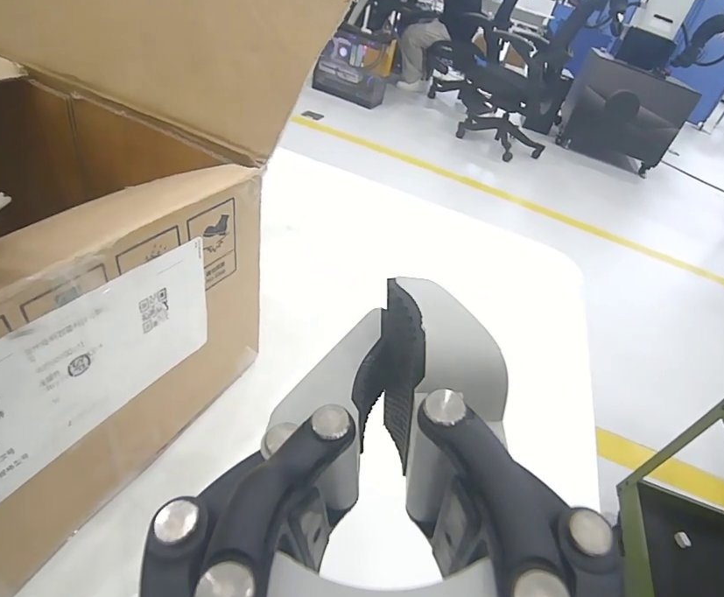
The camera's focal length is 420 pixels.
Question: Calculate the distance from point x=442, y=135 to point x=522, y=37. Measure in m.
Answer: 0.734 meters

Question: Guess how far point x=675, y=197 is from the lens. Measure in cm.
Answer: 282.3 centimeters

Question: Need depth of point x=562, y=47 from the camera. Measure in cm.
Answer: 240.4 centimeters

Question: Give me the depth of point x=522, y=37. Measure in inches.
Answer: 97.8 inches

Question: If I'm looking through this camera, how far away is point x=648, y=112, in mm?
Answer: 2793 millimeters

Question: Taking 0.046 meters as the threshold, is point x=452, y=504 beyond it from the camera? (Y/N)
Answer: Y

